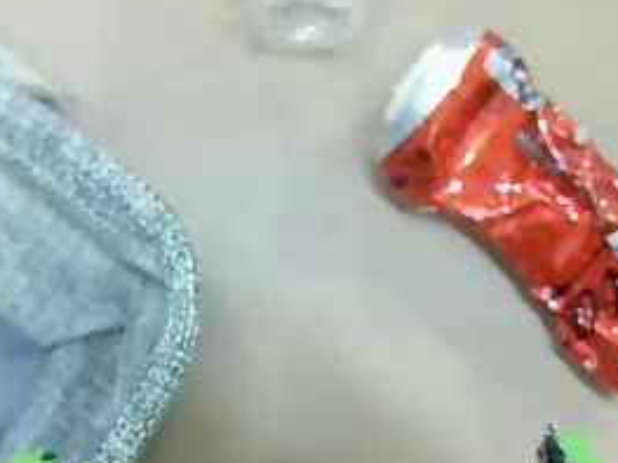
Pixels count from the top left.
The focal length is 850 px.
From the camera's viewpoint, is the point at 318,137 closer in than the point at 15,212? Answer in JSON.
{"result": false}
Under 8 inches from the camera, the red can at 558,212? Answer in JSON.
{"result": false}
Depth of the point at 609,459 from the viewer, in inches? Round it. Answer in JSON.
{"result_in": 11}
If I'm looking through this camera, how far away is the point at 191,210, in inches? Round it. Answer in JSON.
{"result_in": 10}
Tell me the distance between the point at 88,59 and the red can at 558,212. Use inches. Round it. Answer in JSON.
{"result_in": 6}
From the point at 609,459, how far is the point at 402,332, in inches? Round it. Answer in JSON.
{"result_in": 3}
